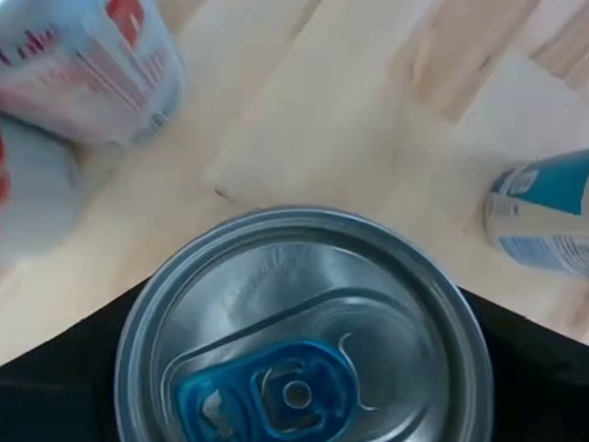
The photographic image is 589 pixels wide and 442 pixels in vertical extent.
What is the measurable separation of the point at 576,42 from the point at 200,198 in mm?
195

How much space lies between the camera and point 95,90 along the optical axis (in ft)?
0.397

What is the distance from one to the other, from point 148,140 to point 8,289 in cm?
9.6

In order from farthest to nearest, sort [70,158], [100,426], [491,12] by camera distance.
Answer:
[491,12] > [70,158] > [100,426]

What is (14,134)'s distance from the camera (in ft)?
0.476

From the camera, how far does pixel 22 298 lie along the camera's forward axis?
0.195 m

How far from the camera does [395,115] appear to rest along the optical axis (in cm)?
21.1

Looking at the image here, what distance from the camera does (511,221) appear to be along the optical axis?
191mm

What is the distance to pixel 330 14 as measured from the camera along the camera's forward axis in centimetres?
20.8

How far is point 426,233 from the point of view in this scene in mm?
213

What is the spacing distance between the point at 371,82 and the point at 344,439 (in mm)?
172

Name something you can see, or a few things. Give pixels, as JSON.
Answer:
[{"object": "silver blue-tabbed aluminium can", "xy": [301, 338]}]

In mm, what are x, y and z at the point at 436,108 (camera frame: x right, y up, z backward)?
(67, 54, -213)

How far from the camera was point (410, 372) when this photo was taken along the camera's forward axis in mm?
78

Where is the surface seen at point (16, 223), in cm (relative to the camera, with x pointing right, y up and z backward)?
(-9.7, -0.1, -14.6)

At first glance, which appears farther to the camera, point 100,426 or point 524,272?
point 524,272

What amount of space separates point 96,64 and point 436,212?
16.1cm

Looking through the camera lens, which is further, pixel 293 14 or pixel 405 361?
pixel 293 14
